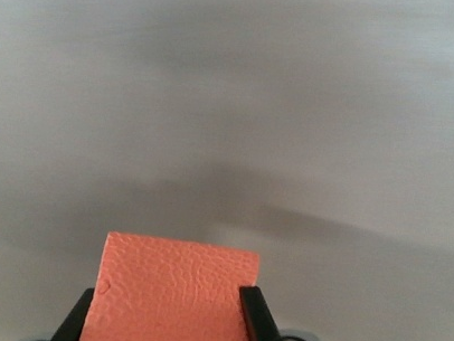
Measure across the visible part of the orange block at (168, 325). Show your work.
Actual size ≈ 4.9 cm
Edge pixels: (85, 323), (244, 328)
Size in pixels = √((244 - 85)² + (328 - 323)²) = 159 px
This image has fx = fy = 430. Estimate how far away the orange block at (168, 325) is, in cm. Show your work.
Depth = focal length · actual size / size in pixels = 430 · 4.9 / 159 = 13.3 cm
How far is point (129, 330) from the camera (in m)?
0.13
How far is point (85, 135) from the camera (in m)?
0.26
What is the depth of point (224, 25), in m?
0.22
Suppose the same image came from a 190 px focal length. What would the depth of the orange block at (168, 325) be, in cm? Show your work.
Depth = focal length · actual size / size in pixels = 190 · 4.9 / 159 = 5.9 cm
